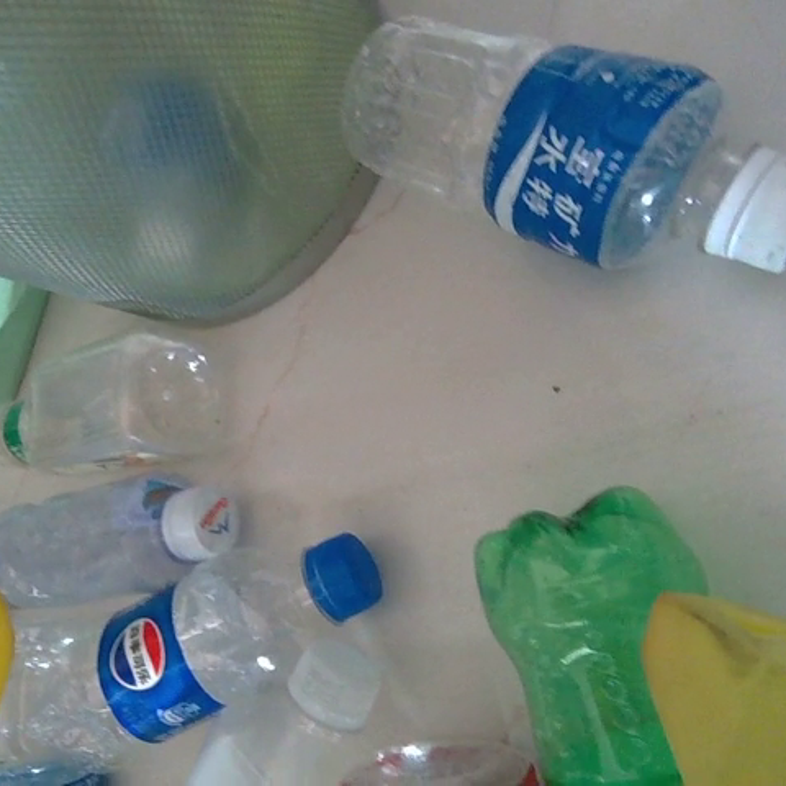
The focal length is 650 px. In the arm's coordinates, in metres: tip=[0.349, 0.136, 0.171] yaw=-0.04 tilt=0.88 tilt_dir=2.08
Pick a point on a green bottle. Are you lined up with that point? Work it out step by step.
Green bottle: at (585, 606)
Going straight down, the gripper lands at: (528, 593)
Error right in the image ≈ 0.015 m
Error up in the image ≈ -0.003 m
Image right, in the arm's axes = (cos(yaw), sin(yaw)) = (cos(-0.04), sin(-0.04)) = (0.999, -0.040)
Image up, in the arm's axes = (-sin(yaw), cos(yaw)) = (0.040, 0.999)
Move = error right * image right + error up * image up = 0.015 * (0.999, -0.040) + (-0.003) * (0.040, 0.999) = (0.015, -0.004) m
Goal = tip + move = (0.349, 0.136) + (0.015, -0.004) = (0.364, 0.132) m
Length of the move = sqrt(0.015^2 + (-0.004)^2) = 0.016 m
Lined up (within 0.02 m)? 0.016 < 0.02, so yes
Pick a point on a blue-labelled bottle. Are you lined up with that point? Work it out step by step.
Blue-labelled bottle: at (569, 140)
Going straight down, the gripper lands at: (528, 593)
Error right in the image ≈ 0.025 m
Error up in the image ≈ 0.129 m
Image right, in the arm's axes = (cos(yaw), sin(yaw)) = (cos(-0.04), sin(-0.04)) = (0.999, -0.040)
Image up, in the arm's axes = (-sin(yaw), cos(yaw)) = (0.040, 0.999)
Move = error right * image right + error up * image up = 0.025 * (0.999, -0.040) + 0.129 * (0.040, 0.999) = (0.030, 0.128) m
Goal = tip + move = (0.349, 0.136) + (0.030, 0.128) = (0.379, 0.264) m
Length of the move = sqrt(0.030^2 + 0.128^2) = 0.131 m
Lined up (within 0.02 m)? 0.131 >= 0.02, so no
